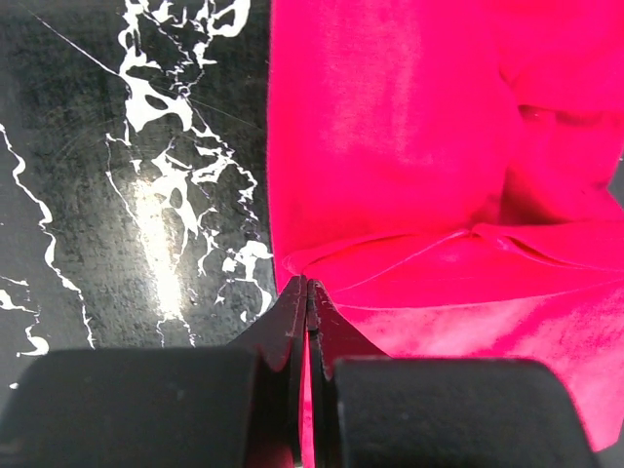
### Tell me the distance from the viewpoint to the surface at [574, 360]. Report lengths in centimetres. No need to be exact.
around 21 centimetres

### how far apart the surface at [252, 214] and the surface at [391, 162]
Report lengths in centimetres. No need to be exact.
around 7 centimetres

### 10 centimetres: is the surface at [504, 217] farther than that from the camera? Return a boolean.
true

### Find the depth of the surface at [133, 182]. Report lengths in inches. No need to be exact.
around 7 inches

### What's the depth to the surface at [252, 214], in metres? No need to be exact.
around 0.19 metres

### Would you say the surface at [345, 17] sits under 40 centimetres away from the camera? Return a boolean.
true

